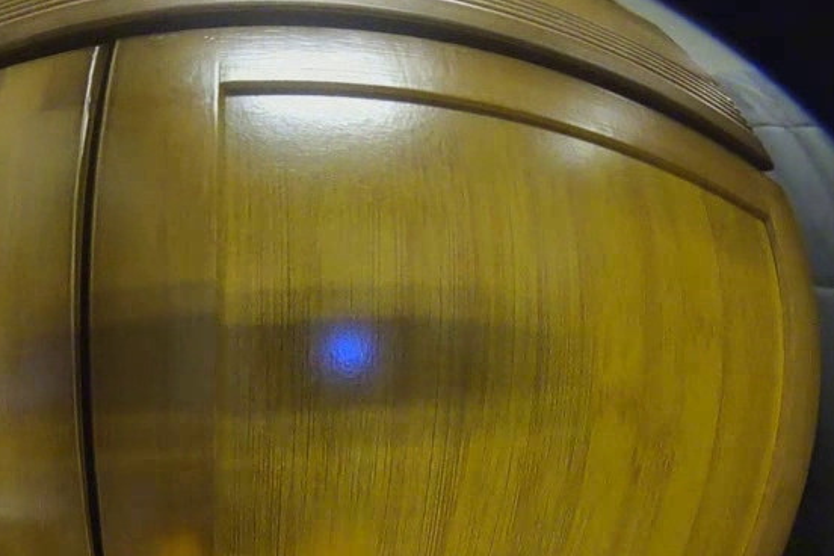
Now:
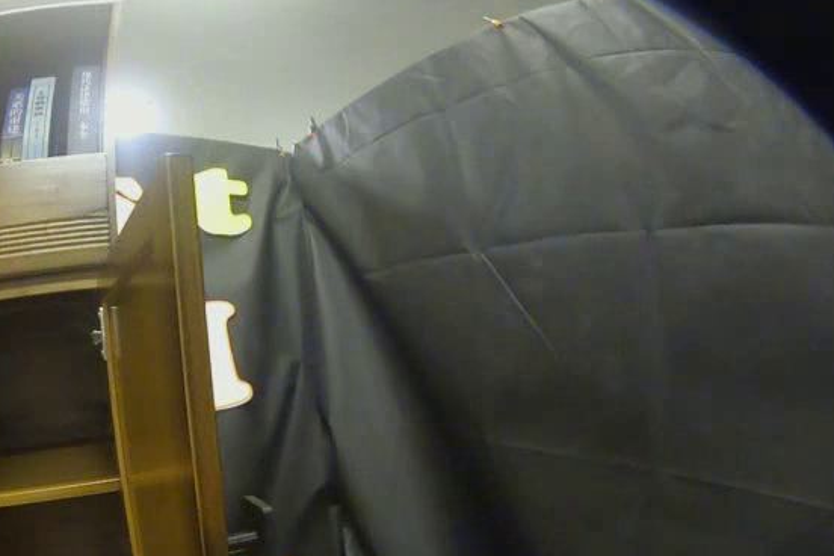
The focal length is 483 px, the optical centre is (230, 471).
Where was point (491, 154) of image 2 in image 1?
out of view
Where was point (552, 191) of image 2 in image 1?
out of view
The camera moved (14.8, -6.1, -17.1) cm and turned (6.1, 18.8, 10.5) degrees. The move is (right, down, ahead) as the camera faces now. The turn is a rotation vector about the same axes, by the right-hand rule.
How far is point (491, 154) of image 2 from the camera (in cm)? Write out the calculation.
In image 1: out of view, so can't triangulate
Depth by eye ≈ 58.4 cm
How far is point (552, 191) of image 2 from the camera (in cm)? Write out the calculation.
In image 1: out of view, so can't triangulate
Depth by eye ≈ 51.1 cm
